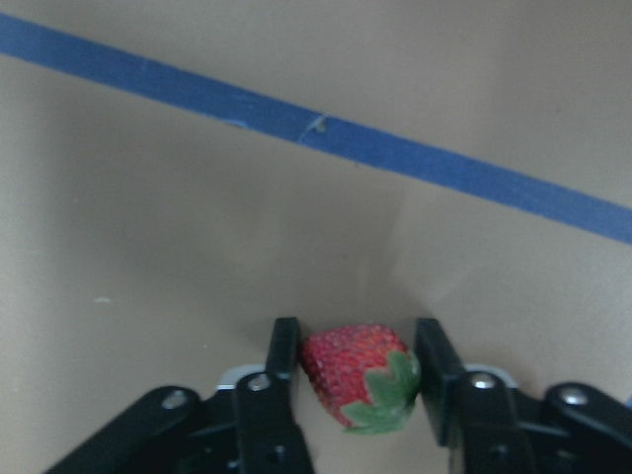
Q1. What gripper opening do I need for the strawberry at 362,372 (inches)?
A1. 1.2

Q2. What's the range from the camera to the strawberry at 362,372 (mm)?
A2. 127

